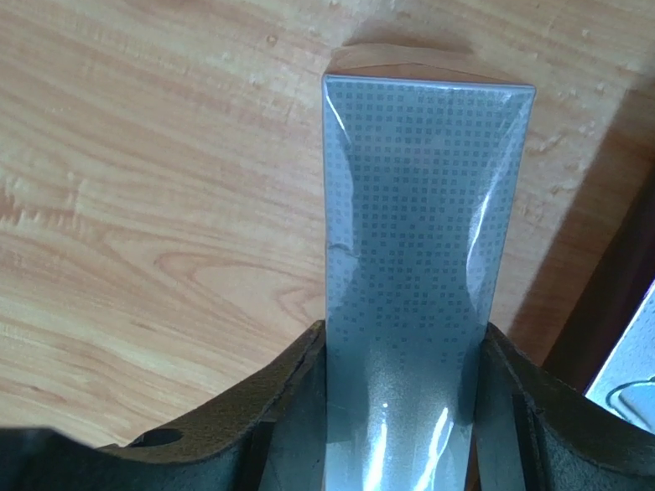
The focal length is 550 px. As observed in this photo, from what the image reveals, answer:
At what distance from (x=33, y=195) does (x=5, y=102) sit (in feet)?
0.099

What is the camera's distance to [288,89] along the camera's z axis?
0.165m

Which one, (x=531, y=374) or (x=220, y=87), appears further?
(x=220, y=87)

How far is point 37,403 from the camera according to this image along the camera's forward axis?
9.42 inches

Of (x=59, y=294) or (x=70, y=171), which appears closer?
(x=70, y=171)

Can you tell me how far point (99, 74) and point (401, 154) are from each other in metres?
0.114

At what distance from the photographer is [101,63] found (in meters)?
0.174

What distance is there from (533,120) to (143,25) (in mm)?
115

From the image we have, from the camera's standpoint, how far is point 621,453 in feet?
0.201

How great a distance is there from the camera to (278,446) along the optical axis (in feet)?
0.229

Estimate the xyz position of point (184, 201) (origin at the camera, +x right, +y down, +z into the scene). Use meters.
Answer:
(-0.045, -0.014, 0.187)

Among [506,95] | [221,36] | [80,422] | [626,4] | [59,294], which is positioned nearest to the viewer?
[506,95]

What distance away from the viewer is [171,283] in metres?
0.201

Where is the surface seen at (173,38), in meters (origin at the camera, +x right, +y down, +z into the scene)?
(-0.043, -0.059, 0.166)

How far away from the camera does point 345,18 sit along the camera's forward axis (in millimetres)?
153

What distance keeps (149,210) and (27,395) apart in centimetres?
10.8

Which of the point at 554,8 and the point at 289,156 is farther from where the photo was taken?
the point at 289,156

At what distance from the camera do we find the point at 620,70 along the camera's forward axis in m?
0.142

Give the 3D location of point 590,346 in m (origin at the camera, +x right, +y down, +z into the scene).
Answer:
(0.075, 0.029, 0.144)

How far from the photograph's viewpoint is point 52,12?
0.560ft

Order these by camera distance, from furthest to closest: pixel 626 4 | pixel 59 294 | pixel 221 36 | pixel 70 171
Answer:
pixel 59 294 → pixel 70 171 → pixel 221 36 → pixel 626 4

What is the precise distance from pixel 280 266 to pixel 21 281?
0.097 metres

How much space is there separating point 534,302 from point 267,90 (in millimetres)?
109
